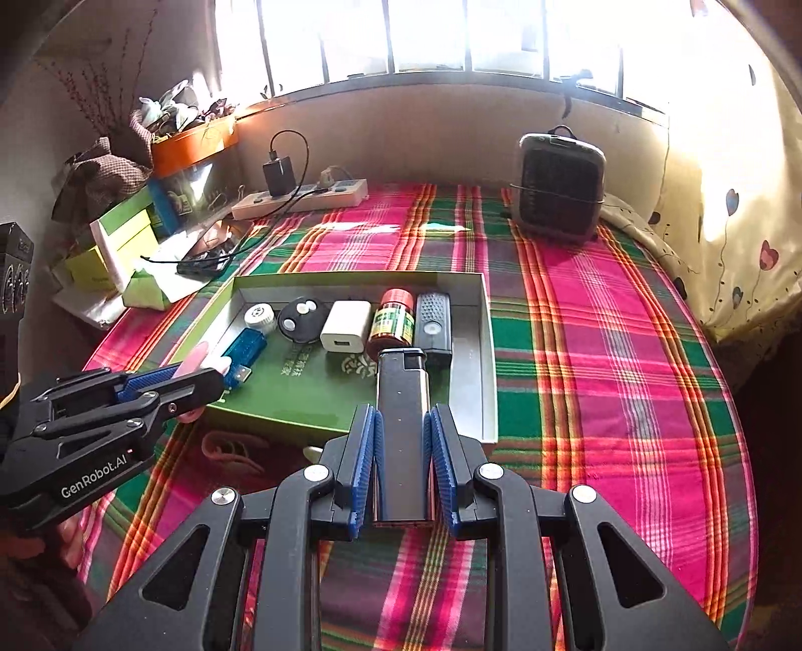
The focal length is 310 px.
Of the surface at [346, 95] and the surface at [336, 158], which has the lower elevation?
The surface at [336, 158].
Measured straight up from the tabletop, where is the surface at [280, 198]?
2.4 cm.
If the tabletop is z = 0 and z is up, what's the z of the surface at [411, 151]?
5.6 cm.
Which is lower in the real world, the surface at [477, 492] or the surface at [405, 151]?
The surface at [405, 151].
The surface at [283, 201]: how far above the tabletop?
2.0 cm.
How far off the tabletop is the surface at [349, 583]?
0.0 cm.
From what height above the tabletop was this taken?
17.6 cm.
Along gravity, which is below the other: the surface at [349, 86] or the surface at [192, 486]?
The surface at [192, 486].
